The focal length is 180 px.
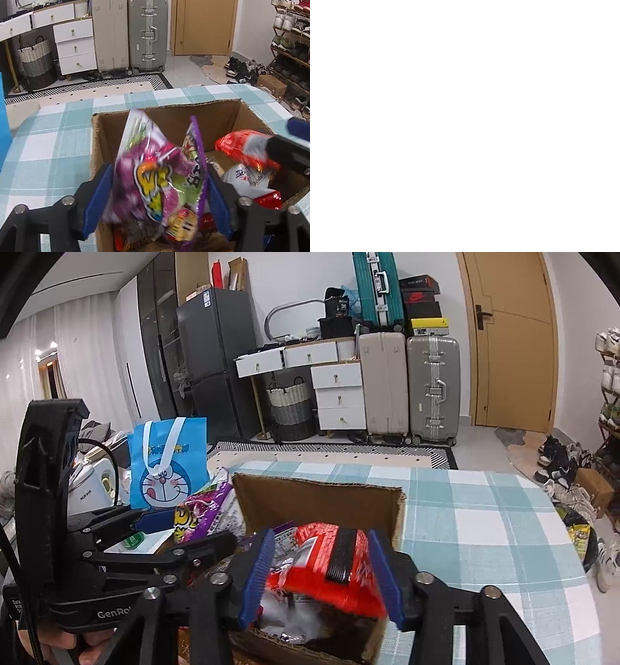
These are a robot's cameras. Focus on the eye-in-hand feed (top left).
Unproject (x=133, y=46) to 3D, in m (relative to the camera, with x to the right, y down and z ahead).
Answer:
(-0.242, -0.880, 1.825)

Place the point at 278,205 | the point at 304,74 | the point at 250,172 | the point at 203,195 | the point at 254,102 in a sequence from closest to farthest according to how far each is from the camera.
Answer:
the point at 203,195, the point at 278,205, the point at 250,172, the point at 254,102, the point at 304,74

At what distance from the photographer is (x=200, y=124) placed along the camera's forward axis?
31.2cm

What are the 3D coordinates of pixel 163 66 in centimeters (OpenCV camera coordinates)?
(10.0, -73.8, 212.7)

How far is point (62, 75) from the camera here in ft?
6.40

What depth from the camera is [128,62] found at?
1945 millimetres

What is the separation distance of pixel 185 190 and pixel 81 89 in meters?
1.90

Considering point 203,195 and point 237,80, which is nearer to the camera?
point 203,195

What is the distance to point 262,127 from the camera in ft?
0.85

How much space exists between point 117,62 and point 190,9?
67.47 inches

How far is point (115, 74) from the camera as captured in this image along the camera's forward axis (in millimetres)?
1990

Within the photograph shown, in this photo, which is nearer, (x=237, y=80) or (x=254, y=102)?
(x=254, y=102)

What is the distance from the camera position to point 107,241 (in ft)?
0.51

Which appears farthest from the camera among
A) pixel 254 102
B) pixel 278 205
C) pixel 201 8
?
pixel 201 8

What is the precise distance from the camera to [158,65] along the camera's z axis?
204.3 cm

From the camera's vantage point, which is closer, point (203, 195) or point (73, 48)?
point (203, 195)

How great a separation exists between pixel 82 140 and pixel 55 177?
4.87 inches

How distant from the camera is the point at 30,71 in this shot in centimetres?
168.3

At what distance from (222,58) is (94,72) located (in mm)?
2241

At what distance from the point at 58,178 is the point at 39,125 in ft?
0.74

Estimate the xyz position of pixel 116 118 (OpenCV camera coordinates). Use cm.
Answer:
(-6.0, -1.1, 27.2)

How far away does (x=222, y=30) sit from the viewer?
2.85 metres

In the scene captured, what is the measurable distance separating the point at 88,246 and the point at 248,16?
11.990 feet
